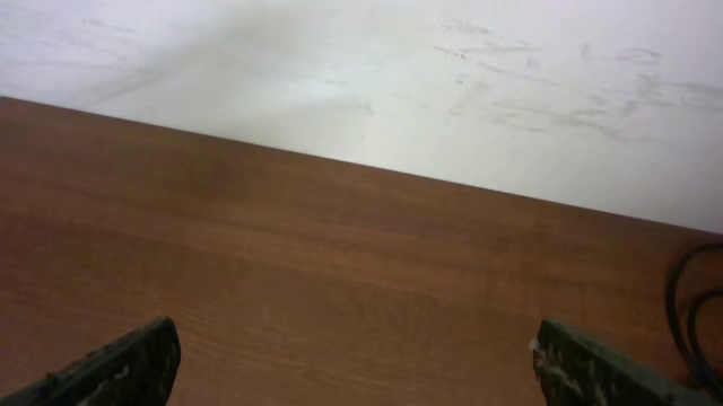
pixel column 562, row 183 depth (from camera) (cm) ... 42.3
pixel column 290, row 168 camera distance (cm) ... 45.7
distance pixel column 235, row 245 to pixel column 478, row 234 (cm) ... 27.7
pixel column 235, row 245 range from camera (cm) ... 40.3
farther one between pixel column 259, row 69 and pixel column 478, row 234 ... pixel column 478, row 234
spatial distance pixel column 562, row 183 to pixel column 645, row 280 (cm) ... 14.3
pixel column 645, row 280 distance from viewpoint (cm) ... 41.3
sensor-to-pixel column 121, row 188 distance (cm) ... 42.8
